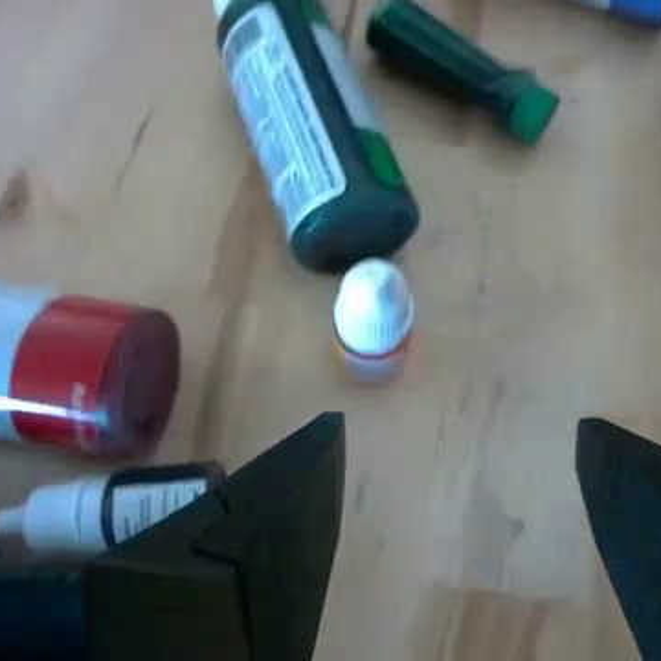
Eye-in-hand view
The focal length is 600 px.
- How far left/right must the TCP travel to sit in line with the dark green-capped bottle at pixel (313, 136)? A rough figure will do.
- Close to 3 cm left.
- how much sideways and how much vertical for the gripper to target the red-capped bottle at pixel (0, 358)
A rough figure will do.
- Just 9 cm left and 1 cm up.
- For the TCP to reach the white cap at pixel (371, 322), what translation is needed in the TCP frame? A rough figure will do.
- Shift 2 cm left, 2 cm up and 2 cm forward.
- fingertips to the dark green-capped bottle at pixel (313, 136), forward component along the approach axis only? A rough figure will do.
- About 5 cm.
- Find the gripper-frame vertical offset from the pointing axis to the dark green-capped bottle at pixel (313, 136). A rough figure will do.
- In the gripper's own frame, the vertical correction needed to align with the dark green-capped bottle at pixel (313, 136) is 5 cm up.
